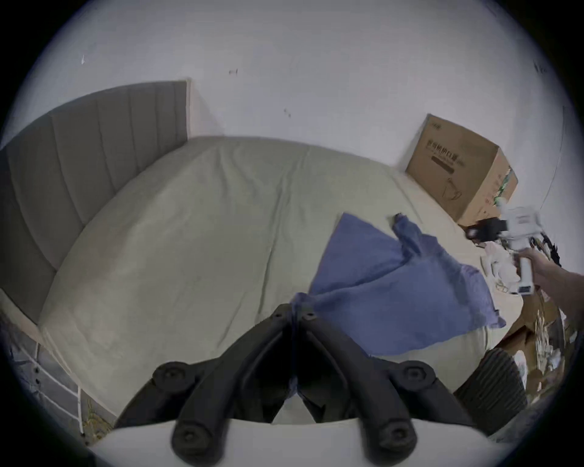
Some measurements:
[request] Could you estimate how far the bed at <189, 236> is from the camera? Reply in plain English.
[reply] Roughly 30.3 centimeters from the viewpoint.
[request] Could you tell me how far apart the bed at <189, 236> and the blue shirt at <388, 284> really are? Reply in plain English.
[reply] About 39.7 centimeters.
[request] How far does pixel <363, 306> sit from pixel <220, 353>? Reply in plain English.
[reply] Roughly 22.4 centimeters in a straight line.
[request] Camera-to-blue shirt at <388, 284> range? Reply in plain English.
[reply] 28.9 centimeters or so.
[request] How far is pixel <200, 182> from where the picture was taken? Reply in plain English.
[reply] Pixel <200, 182> sits about 44.6 centimeters away.
